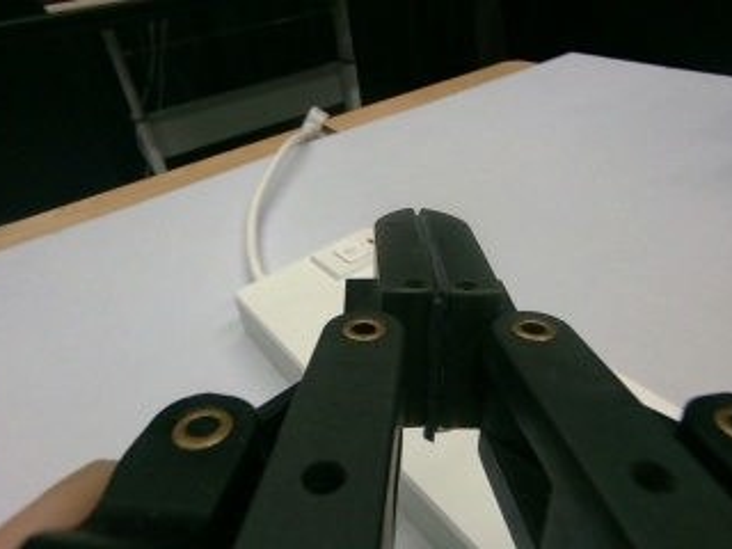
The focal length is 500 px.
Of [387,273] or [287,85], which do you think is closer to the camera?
[387,273]

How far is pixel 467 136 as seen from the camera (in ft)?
1.44

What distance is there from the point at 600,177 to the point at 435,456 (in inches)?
10.78

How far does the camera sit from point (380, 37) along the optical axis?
232.2 centimetres

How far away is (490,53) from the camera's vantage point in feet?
4.90

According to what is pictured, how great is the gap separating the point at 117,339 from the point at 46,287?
0.302ft

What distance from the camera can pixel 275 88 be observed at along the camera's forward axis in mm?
1837

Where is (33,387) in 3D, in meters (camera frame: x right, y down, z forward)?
(-0.164, 0.056, 0.247)

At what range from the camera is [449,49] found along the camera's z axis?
2.48 meters

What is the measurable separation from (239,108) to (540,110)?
1.54 meters

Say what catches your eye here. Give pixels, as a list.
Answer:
- cable (259, 204)

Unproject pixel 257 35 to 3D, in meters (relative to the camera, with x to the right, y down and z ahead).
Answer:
(-0.439, -0.971, 2.014)

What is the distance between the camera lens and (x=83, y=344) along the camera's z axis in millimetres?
271

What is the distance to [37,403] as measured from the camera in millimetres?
238

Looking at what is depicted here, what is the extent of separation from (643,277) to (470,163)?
17.4 centimetres

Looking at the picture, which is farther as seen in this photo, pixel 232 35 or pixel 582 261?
pixel 232 35

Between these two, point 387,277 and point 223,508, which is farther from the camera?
point 387,277

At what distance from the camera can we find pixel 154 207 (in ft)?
1.30
